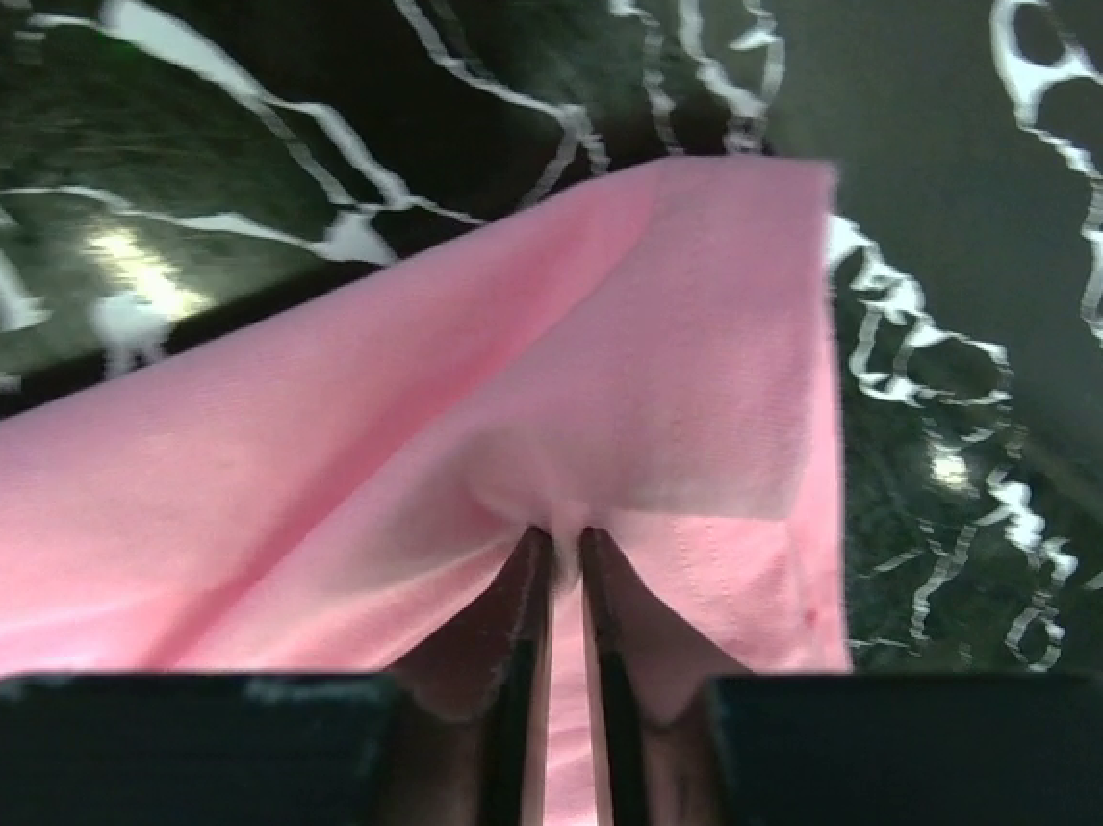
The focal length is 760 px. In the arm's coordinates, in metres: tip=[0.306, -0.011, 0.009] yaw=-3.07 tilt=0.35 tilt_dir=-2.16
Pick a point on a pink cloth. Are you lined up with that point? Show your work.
Pink cloth: pixel (291, 497)
Where the gripper would land: (566, 547)
Error right in the image: about -0.048 m
Error up in the image: about 0.021 m
Image right, in the arm's axes = (cos(yaw), sin(yaw)) = (cos(-3.07), sin(-3.07)) = (-0.997, -0.072)
Image up, in the arm's axes = (-sin(yaw), cos(yaw)) = (0.072, -0.997)
Move = error right * image right + error up * image up = -0.048 * (-0.997, -0.072) + 0.021 * (0.072, -0.997) = (0.049, -0.017) m
Target = tip + move = (0.306, -0.011) + (0.049, -0.017) = (0.355, -0.028) m
Length of the move = sqrt(0.049^2 + (-0.017)^2) = 0.052 m
Lined up (within 0.02 m)? 0.052 >= 0.02, so no
